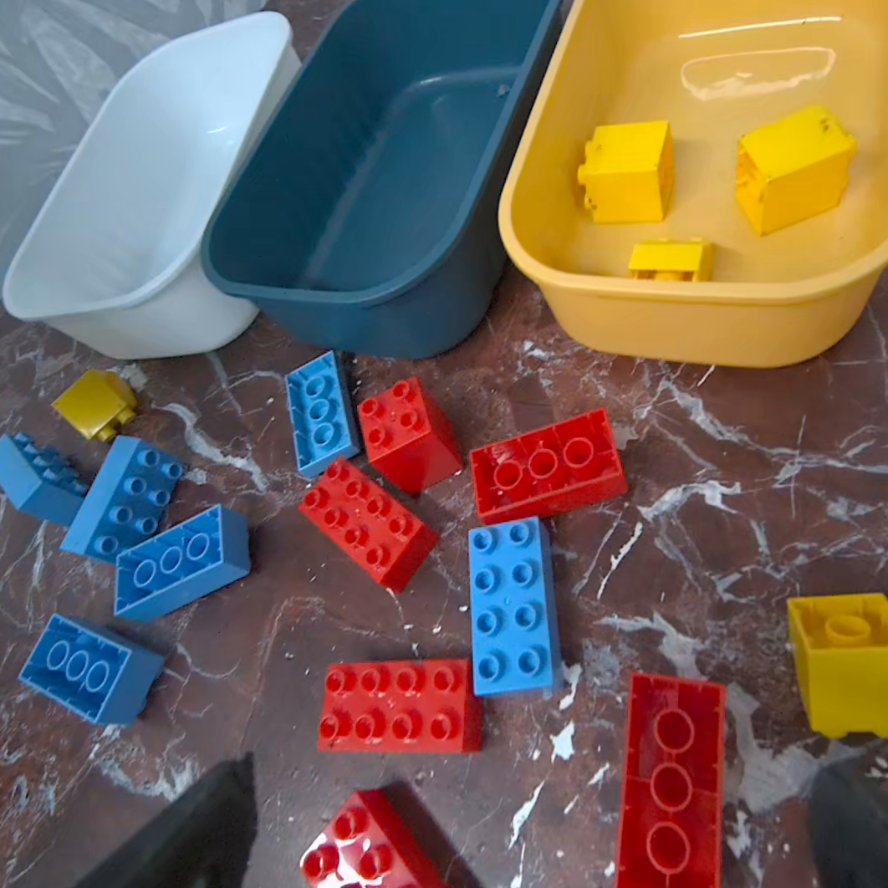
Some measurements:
> After a horizontal flip of this frame, like a selfie preview, where would the yellow brick @ [798, 154] appear: left or right?
Left
> Which way should the red lego @ [670, 829] be pushed to move it toward the nearest side edge of the photo, right or left?
Right
> Suppose the yellow brick @ [798, 154] is slid to the left in the camera's view while the gripper stays still. Relative to the gripper, is the yellow brick @ [798, 154] moving away from it or toward it?
Toward it
> To drag the red lego @ [670, 829] toward the centre of the photo, which way should it be pulled, right or left?
Left
